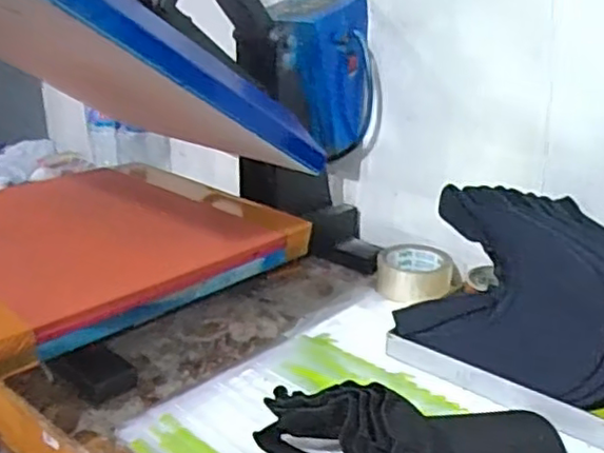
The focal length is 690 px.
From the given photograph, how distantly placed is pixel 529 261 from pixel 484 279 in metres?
0.171

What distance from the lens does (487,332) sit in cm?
74.3

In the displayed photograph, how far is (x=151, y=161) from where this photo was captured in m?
1.320

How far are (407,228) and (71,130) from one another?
871 mm

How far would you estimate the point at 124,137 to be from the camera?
130.8 centimetres

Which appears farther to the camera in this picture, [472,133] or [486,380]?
[472,133]

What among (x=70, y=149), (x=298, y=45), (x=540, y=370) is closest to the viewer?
(x=540, y=370)

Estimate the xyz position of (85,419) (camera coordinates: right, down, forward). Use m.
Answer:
(-0.214, 0.191, 0.689)

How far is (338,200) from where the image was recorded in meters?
1.051

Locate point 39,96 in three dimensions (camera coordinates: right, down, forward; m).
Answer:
(-0.596, -0.295, 1.583)

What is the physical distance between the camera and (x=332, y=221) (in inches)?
40.74

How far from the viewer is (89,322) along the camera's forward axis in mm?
613

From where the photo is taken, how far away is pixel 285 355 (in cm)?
79.2

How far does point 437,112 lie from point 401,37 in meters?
0.112

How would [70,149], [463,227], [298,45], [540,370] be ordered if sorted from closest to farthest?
[540,370], [463,227], [298,45], [70,149]

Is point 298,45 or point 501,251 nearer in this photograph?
point 501,251

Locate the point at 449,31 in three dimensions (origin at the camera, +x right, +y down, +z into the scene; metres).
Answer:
(0.187, -0.247, 0.873)

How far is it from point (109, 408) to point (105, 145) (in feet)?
2.329

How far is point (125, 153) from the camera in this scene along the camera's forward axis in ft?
4.334

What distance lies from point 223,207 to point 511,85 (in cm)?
42.5

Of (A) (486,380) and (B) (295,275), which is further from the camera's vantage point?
(B) (295,275)

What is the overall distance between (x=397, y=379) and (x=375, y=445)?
0.771 feet

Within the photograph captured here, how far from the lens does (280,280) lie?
0.997m
